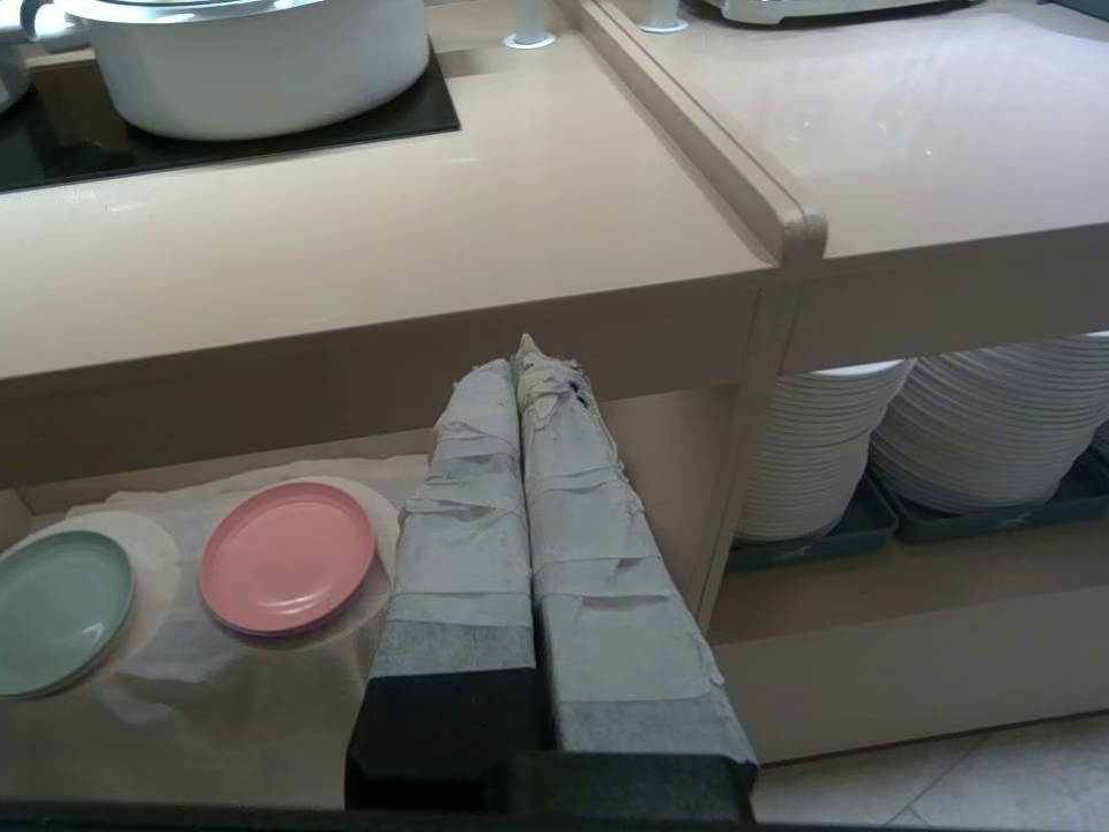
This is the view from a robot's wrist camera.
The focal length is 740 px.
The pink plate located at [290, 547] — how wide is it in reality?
Around 19.0 centimetres across.

